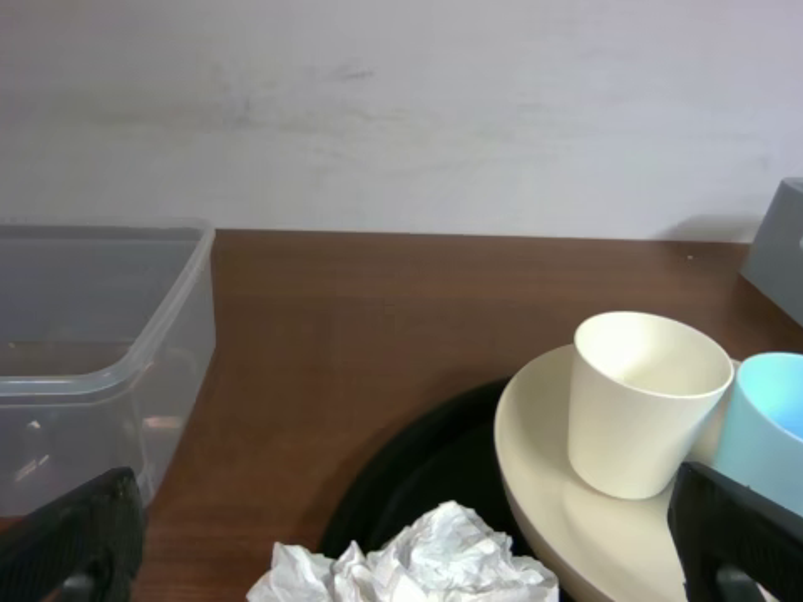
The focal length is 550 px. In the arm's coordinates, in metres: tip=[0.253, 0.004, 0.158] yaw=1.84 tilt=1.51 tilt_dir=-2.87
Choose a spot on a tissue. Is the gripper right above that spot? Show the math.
Tissue: pixel (419, 561)
Going straight down, the gripper lands: below the image
Offset right in the image: about 0.009 m
Offset up in the image: about 0.066 m
Image right, in the arm's axes = (cos(yaw), sin(yaw)) = (cos(1.84), sin(1.84)) = (-0.266, 0.964)
Image up, in the arm's axes = (-sin(yaw), cos(yaw)) = (-0.964, -0.266)
Move = offset right * image right + offset up * image up = 0.009 * (-0.266, 0.964) + 0.066 * (-0.964, -0.266) = (-0.066, -0.009) m
New position = tip + move = (0.253, 0.004) + (-0.066, -0.009) = (0.187, -0.005) m
Length of the move = sqrt((-0.066)^2 + (-0.009)^2) = 0.067 m
Lined up (within 0.02 m)? 0.067 >= 0.02, so no
